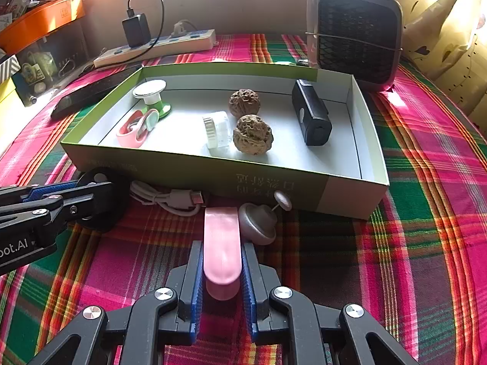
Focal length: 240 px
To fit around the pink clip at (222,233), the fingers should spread 1.7 cm.
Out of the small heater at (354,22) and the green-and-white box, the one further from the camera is the small heater.
